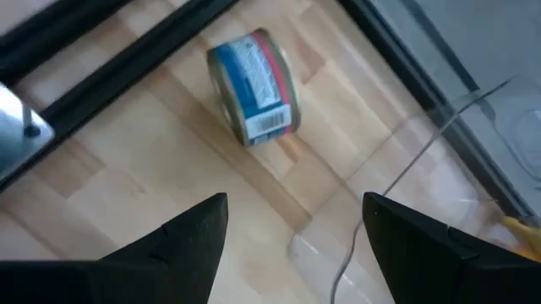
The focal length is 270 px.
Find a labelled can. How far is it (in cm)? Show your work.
Location: (253, 87)
Endpoints: (235, 38), (275, 136)
Span in pixels = √((275 − 235)² + (136 − 38)²) = 106 px
Actual span ≈ 7.3 cm
Depth = focal length × actual span ÷ span in pixels = 270 × 7.3 ÷ 106 = 18.6 cm
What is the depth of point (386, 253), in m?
0.090
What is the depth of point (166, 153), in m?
0.232
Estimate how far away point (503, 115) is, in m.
0.336
